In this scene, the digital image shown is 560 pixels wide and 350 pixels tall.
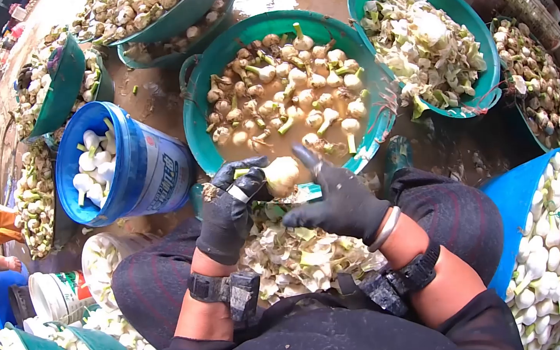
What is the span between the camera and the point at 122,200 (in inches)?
17.94

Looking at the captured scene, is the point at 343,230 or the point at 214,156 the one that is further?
the point at 214,156

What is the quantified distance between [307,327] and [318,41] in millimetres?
735

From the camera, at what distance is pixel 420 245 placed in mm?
217

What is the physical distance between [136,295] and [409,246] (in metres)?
0.39

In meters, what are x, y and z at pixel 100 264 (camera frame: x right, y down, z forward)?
(-0.553, 0.285, 0.553)

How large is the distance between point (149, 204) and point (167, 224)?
238 mm

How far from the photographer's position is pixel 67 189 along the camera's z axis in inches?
19.20

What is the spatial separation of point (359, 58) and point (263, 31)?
0.31m

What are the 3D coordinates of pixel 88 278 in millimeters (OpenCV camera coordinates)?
(-627, 352, 550)

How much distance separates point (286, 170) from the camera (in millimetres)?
297

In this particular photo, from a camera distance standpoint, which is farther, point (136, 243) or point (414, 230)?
point (136, 243)

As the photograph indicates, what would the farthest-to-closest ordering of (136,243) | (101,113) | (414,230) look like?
(136,243), (101,113), (414,230)

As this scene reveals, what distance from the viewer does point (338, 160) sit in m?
0.60

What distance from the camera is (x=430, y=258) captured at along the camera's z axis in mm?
211

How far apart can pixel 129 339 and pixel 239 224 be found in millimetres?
735

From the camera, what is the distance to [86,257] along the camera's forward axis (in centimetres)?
56.3

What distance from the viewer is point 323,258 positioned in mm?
509

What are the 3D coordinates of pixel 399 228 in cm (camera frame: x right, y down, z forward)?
(12.8, 5.6, 22.8)

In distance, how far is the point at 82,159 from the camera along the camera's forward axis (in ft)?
1.68

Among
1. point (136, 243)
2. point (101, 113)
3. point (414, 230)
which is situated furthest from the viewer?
point (136, 243)

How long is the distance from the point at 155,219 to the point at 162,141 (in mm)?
347
